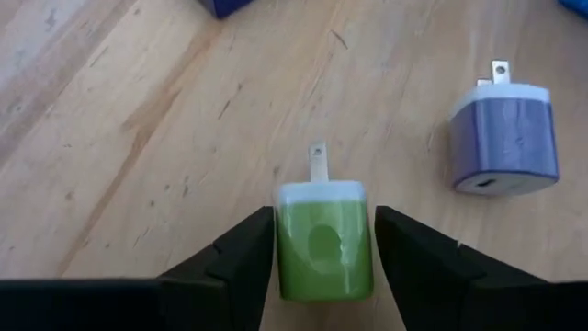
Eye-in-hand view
Copying the photo's arrangement of the purple charger near <504, 138> and the green charger near <323, 247> onto a shelf, which side would the green charger near <323, 247> occupy, right or left?
left

If this photo were printed on thin paper and viewed from the back against a light, which side would the purple charger near <504, 138> be on, left or right?
left

